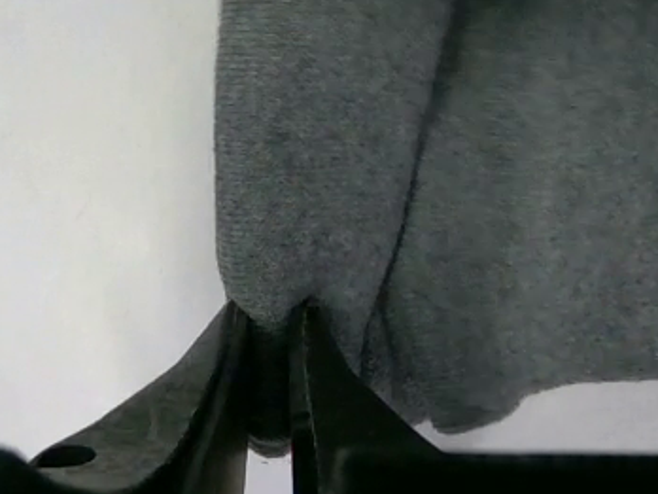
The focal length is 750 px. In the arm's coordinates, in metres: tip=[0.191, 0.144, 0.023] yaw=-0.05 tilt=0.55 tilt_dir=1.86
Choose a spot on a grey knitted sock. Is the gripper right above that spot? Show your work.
Grey knitted sock: pixel (596, 159)
Spot straight below the gripper: (272, 319)
Offset right in the picture ≈ 0.059 m
Offset up in the picture ≈ 0.033 m
Picture right, in the arm's axes = (cos(yaw), sin(yaw)) = (cos(-0.05), sin(-0.05)) = (0.999, -0.050)
Picture up, in the arm's axes = (-sin(yaw), cos(yaw)) = (0.050, 0.999)
Move = offset right × picture right + offset up × picture up = 0.059 × (0.999, -0.050) + 0.033 × (0.050, 0.999) = (0.061, 0.030) m
Target = tip + move = (0.191, 0.144) + (0.061, 0.030) = (0.252, 0.174) m
Distance to move = √(0.061² + 0.030²) = 0.068 m
Lined up (within 0.02 m)? 0.068 ≥ 0.02, so no
